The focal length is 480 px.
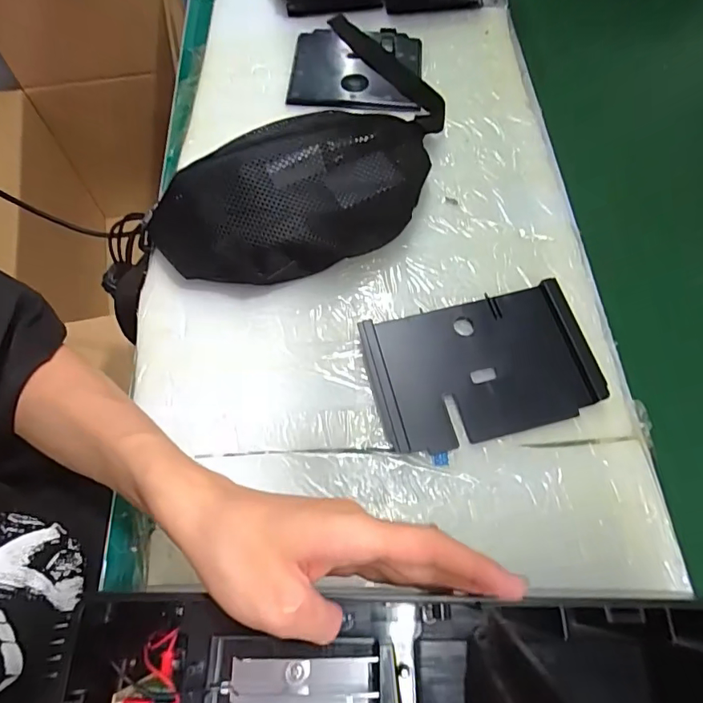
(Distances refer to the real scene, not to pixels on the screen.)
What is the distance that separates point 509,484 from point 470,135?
0.378 m

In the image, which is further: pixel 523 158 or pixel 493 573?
pixel 523 158

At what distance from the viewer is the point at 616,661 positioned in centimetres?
32.8

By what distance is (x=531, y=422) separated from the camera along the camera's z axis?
0.402 meters

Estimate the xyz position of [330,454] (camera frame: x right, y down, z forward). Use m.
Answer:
(-0.017, 0.083, 0.395)

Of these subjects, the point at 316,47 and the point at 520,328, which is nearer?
the point at 520,328

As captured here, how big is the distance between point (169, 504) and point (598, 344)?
37.1 centimetres

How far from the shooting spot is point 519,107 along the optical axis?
0.538 m

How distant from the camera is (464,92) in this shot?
556mm

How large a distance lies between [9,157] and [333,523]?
1.237 m

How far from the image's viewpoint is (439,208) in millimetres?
495

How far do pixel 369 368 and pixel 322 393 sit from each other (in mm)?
48

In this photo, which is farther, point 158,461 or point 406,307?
point 406,307

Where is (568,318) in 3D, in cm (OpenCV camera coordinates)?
(19.4, -3.0, 42.8)

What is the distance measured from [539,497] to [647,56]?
0.864m

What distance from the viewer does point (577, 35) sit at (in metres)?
0.782

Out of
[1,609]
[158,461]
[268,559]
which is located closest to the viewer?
[268,559]

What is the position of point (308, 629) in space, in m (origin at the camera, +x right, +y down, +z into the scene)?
(-0.019, 0.122, 0.216)

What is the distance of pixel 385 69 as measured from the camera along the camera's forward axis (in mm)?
568

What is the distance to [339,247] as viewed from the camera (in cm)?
42.9

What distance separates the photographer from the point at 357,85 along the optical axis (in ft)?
1.831

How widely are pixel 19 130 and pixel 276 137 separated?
959 mm

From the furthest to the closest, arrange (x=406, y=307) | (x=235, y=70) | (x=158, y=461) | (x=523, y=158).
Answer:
(x=235, y=70)
(x=523, y=158)
(x=406, y=307)
(x=158, y=461)
